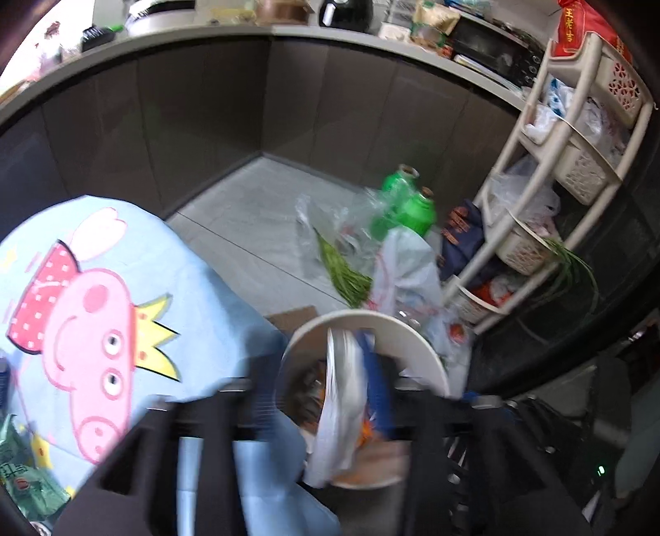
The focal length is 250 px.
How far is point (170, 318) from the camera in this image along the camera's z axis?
14.5 cm

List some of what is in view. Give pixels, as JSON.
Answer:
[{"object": "tissue", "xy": [340, 395]}]

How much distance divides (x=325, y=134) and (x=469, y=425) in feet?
4.10

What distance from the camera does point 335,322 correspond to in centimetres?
28.5

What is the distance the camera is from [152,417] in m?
0.06

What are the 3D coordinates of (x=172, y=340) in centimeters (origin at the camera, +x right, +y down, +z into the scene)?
(-9.6, 4.0, 13.7)

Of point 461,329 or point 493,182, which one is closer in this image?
point 493,182

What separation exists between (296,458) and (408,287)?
0.70m

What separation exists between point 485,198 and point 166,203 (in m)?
1.21

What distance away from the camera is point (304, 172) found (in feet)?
4.25

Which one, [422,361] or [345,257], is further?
[345,257]

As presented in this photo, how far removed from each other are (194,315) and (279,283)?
2.340 ft

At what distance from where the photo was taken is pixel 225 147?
1.03 metres

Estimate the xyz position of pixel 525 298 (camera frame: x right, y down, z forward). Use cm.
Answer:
(63.7, 6.6, 61.3)

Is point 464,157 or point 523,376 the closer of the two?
point 523,376

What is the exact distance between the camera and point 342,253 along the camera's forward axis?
907 millimetres

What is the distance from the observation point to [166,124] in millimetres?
660

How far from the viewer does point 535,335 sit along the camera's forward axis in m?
0.54
